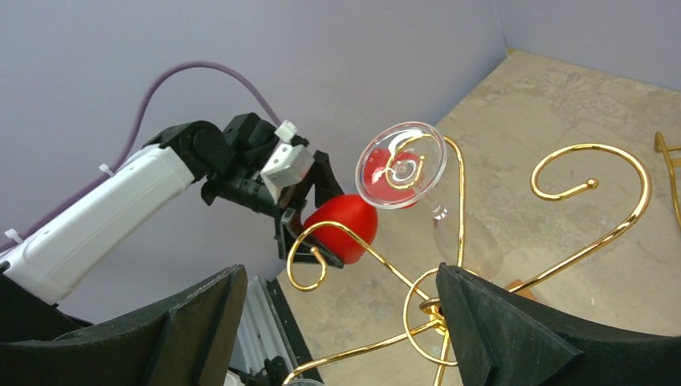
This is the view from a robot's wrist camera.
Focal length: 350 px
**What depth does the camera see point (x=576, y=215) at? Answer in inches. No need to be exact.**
19 in

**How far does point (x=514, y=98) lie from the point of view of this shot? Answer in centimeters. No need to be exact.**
66 cm

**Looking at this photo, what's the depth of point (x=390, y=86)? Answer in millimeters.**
670 mm

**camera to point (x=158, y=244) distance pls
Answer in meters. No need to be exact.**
0.63 m

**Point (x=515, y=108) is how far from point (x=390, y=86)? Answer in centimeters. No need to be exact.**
24 cm

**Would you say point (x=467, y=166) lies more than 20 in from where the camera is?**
yep

